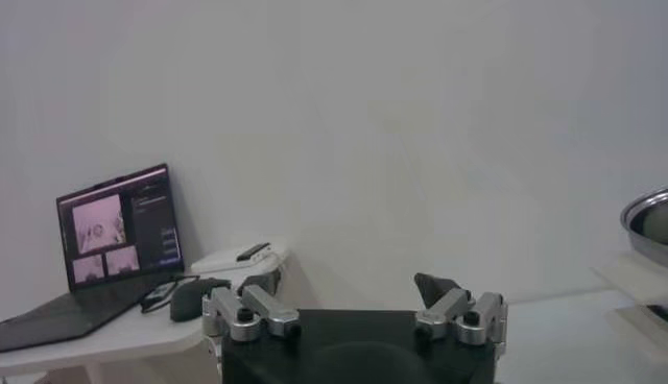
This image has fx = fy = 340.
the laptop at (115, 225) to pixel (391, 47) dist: 77 cm.
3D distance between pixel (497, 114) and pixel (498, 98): 3 cm.
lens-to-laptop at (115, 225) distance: 84 cm.
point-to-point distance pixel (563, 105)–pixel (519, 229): 23 cm.
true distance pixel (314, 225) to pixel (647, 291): 55 cm.
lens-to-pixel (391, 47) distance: 65 cm.
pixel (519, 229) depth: 63 cm.
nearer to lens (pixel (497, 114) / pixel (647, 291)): Pixel (647, 291).
